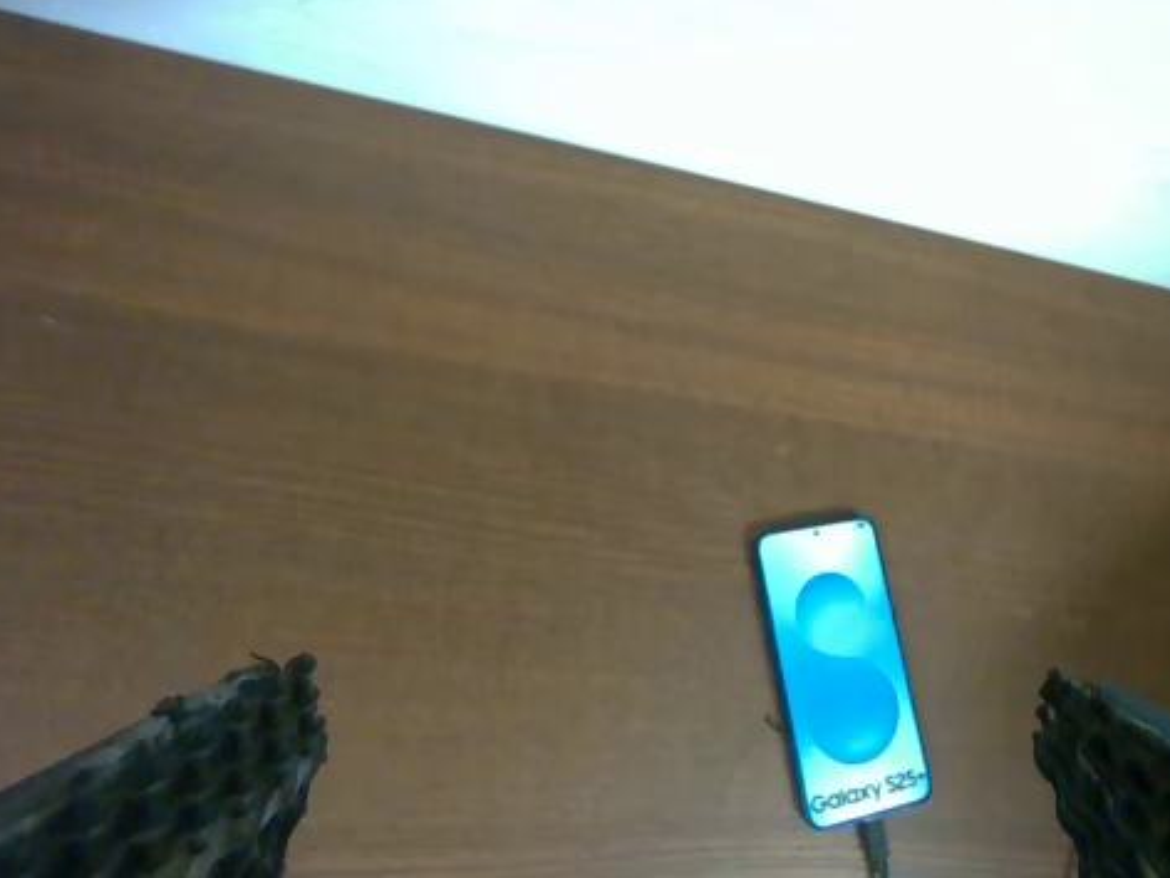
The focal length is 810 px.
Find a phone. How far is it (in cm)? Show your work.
Pixel: (861, 775)
Edge pixels: (812, 524), (870, 816)
Size in the image = √((870 − 812)² + (816 − 524)²) = 298 px
Actual size ≈ 15.9 cm
Depth = focal length × actual size / size in the image = 810 × 15.9 / 298 = 43.2 cm
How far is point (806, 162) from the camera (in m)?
0.49
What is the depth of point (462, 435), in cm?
42.8
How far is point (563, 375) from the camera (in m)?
0.45
